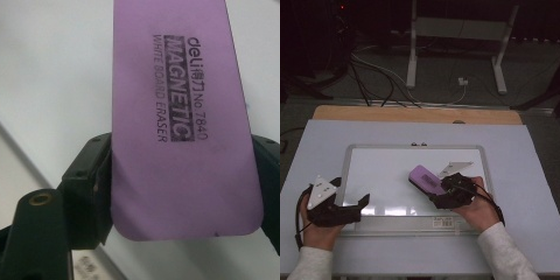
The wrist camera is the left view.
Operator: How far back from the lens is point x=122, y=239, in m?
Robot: 0.144 metres.
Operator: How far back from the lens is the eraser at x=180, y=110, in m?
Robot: 0.081 metres.
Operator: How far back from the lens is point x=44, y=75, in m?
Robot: 0.192 metres.
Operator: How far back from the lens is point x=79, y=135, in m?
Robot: 0.171 metres.
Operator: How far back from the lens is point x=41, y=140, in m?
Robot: 0.171 metres.
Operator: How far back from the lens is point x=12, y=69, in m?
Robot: 0.196 metres.
